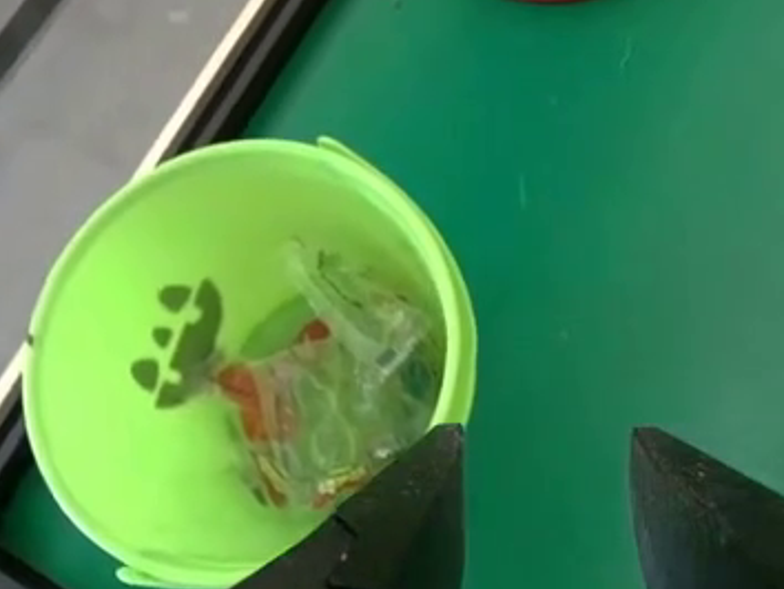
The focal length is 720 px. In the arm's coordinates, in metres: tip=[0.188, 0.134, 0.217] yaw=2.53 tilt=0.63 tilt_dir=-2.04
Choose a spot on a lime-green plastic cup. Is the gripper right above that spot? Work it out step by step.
Lime-green plastic cup: at (127, 373)
Spot straight below the gripper: (561, 510)
Gap right in the picture ≈ -0.169 m
Gap up in the picture ≈ 0.051 m
Picture right, in the arm's axes = (cos(yaw), sin(yaw)) = (cos(2.53), sin(2.53)) = (-0.819, 0.574)
Picture up, in the arm's axes = (-sin(yaw), cos(yaw)) = (-0.574, -0.819)
Move = gap right × picture right + gap up × picture up = -0.169 × (-0.819, 0.574) + 0.051 × (-0.574, -0.819) = (0.109, -0.139) m
Goal = tip + move = (0.188, 0.134) + (0.109, -0.139) = (0.297, -0.005) m
Distance to move = √(0.109² + (-0.139)²) = 0.177 m
Lined up (within 0.02 m)? 0.177 ≥ 0.02, so no
